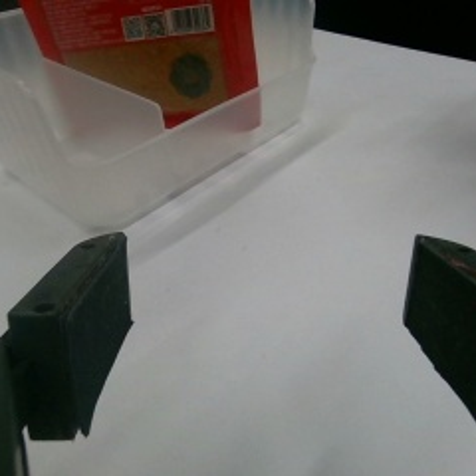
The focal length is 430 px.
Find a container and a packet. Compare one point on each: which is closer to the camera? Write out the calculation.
Container: at (54, 149), depth ≈ 21.2 cm
Packet: at (143, 50), depth ≈ 28.4 cm
Compare the depths: 21.2 < 28.4
Answer: container
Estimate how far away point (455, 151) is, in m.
0.330
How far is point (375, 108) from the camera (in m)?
0.388
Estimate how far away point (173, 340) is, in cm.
19.9
